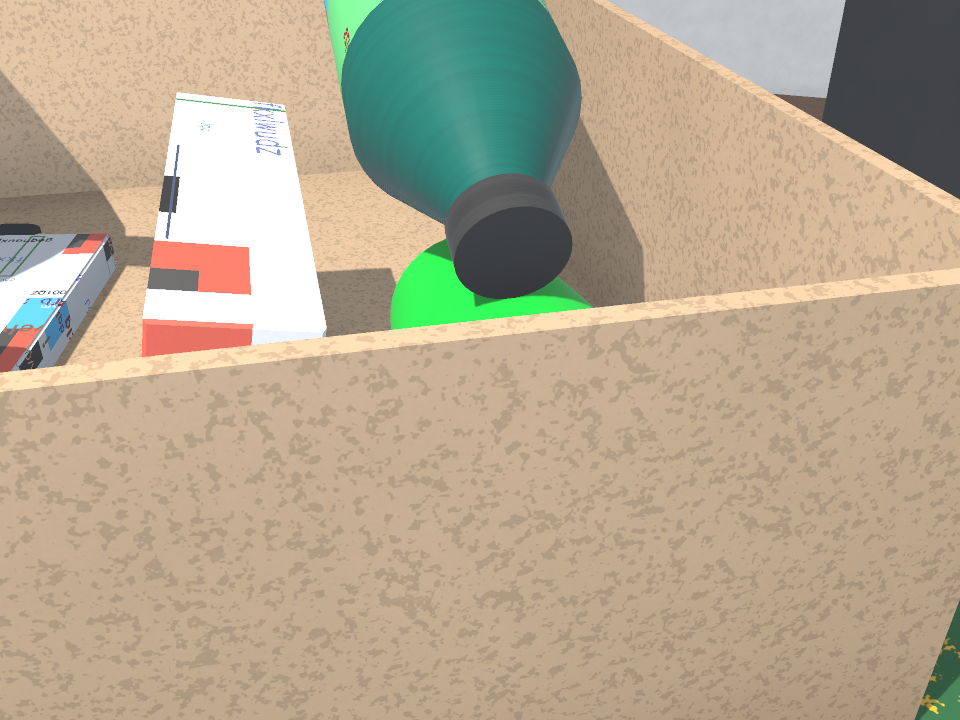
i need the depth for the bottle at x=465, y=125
around 23.8cm
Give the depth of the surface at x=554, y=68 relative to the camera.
around 25.4cm
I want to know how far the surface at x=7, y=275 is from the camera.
around 38.1cm
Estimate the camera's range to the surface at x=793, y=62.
around 317.5cm
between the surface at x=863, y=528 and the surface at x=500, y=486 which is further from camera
the surface at x=863, y=528
